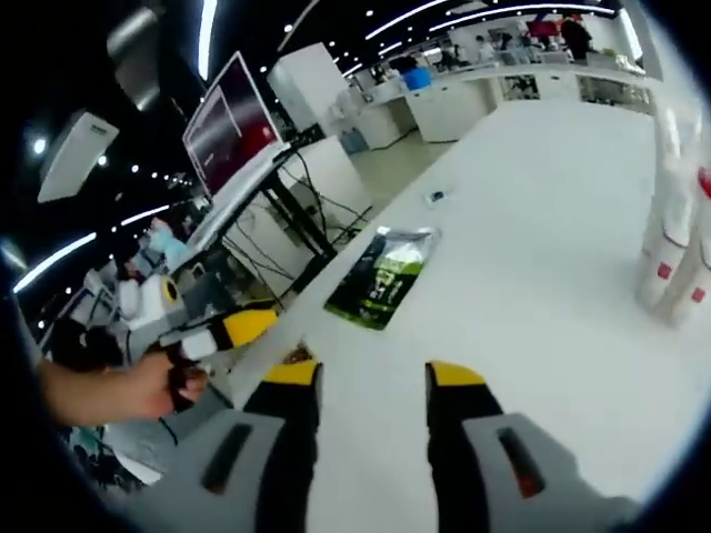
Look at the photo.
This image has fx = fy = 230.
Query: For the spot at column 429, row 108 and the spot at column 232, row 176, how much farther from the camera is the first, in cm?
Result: 174.2
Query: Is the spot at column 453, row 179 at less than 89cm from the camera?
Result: Yes.
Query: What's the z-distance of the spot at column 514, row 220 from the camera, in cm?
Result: 25.2
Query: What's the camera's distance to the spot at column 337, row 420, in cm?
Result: 18.5
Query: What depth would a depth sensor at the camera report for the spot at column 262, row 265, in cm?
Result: 160.1
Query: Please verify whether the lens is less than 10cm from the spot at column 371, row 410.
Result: No.
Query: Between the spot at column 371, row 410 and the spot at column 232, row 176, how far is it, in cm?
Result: 53.5
